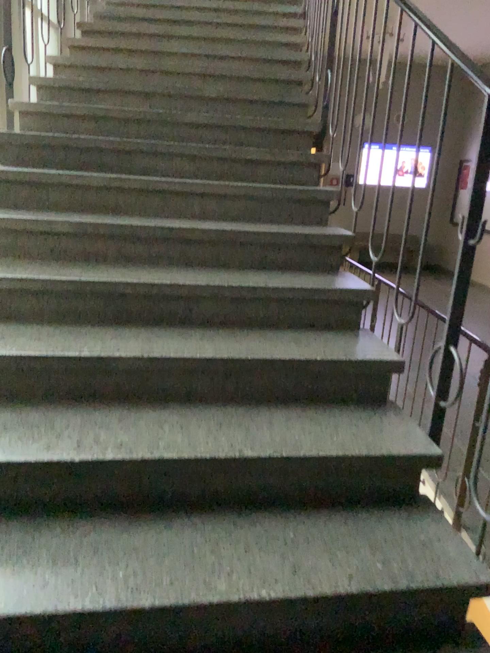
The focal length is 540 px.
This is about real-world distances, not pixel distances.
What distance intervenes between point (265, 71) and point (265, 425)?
2.68 m

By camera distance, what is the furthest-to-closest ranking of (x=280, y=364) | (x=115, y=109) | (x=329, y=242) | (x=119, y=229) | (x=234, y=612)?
(x=115, y=109) > (x=329, y=242) > (x=119, y=229) > (x=280, y=364) > (x=234, y=612)

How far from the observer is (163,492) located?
1405 mm

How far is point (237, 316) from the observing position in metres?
1.92

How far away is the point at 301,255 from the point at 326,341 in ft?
1.73

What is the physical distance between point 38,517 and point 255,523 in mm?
541

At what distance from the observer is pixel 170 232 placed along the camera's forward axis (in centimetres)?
213

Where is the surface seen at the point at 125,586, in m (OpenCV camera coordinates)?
(-0.25, 0.57, 1.14)

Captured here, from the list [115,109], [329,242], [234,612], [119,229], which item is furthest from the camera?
[115,109]

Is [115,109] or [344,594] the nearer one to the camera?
[344,594]

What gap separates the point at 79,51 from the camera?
368 cm

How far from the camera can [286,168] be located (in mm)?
2684

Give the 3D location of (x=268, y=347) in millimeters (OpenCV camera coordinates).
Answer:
(77, 89, 1739)

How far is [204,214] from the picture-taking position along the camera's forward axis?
7.70 feet

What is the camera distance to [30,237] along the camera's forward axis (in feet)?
6.82

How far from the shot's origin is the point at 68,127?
110 inches

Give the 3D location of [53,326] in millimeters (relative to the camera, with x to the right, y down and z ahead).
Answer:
(-632, 24, 1793)

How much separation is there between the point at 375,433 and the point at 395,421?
16cm

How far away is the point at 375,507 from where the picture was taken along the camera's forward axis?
4.92ft

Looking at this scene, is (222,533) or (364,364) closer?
(222,533)

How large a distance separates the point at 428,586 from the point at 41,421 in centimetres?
106

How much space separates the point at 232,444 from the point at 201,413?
22cm

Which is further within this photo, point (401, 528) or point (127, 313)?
point (127, 313)
